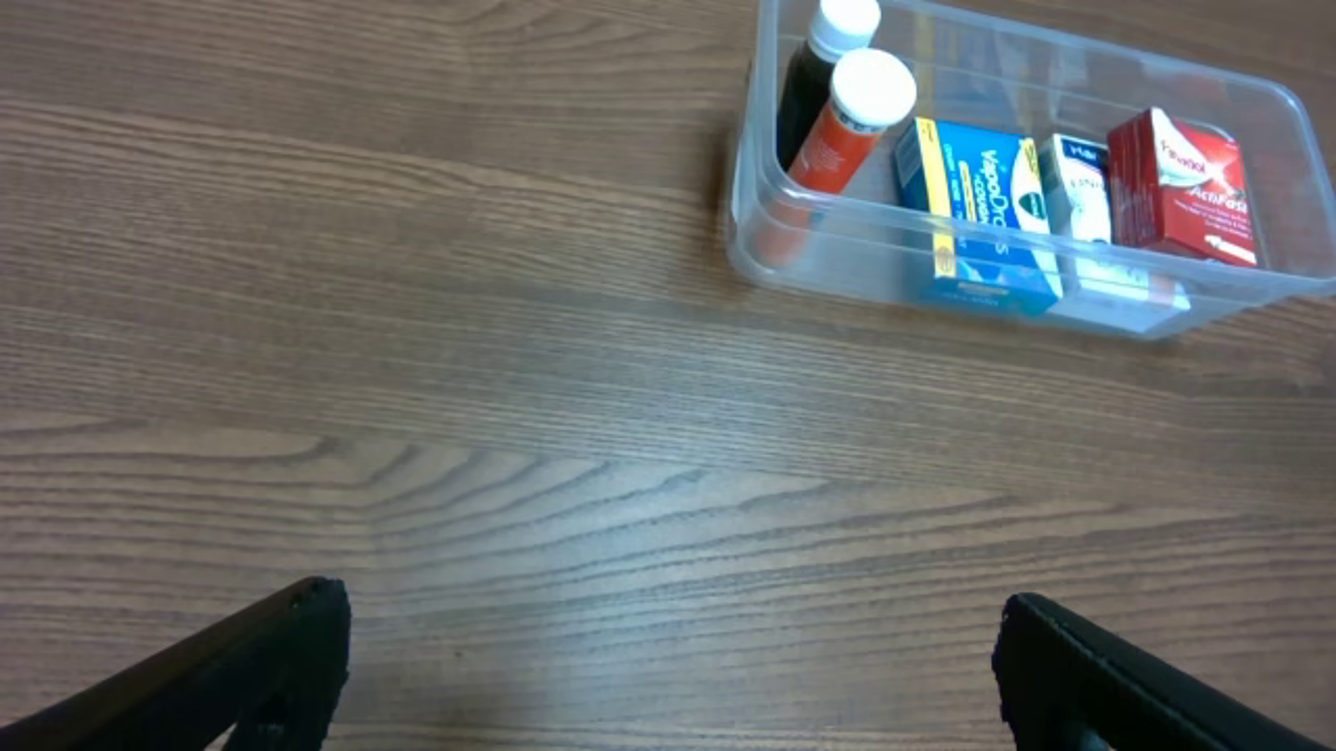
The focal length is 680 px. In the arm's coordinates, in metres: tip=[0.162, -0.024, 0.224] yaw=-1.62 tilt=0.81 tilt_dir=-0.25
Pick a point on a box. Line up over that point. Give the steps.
Box: at (967, 167)
Where the gripper would land: (562, 611)
Offset right in the picture ≈ 0.217 m
Offset up in the picture ≈ 0.249 m
Picture right, in the arm's axes = (cos(yaw), sin(yaw)) = (cos(-1.62), sin(-1.62)) = (-0.049, -0.999)
Picture up, in the arm's axes = (-sin(yaw), cos(yaw)) = (0.999, -0.049)
Move = offset right × picture right + offset up × picture up = 0.217 × (-0.049, -0.999) + 0.249 × (0.999, -0.049) = (0.238, -0.229) m
Goal = tip + move = (0.162, -0.024) + (0.238, -0.229) = (0.400, -0.253) m
Length of the move = √(0.238² + (-0.229)²) = 0.330 m
Lined up already (within 0.02 m)? 0.330 ≥ 0.02, so no
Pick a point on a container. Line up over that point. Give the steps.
Container: at (1013, 76)
Where the gripper would land: (562, 611)
Offset right in the picture ≈ 0.229 m
Offset up in the picture ≈ 0.289 m
Picture right, in the arm's axes = (cos(yaw), sin(yaw)) = (cos(-1.62), sin(-1.62)) = (-0.049, -0.999)
Picture up, in the arm's axes = (-sin(yaw), cos(yaw)) = (0.999, -0.049)
Move = offset right × picture right + offset up × picture up = 0.229 × (-0.049, -0.999) + 0.289 × (0.999, -0.049) = (0.277, -0.243) m
Goal = tip + move = (0.162, -0.024) + (0.277, -0.243) = (0.439, -0.267) m
Length of the move = √(0.277² + (-0.243)²) = 0.368 m
Lined up already (within 0.02 m)? 0.368 ≥ 0.02, so no
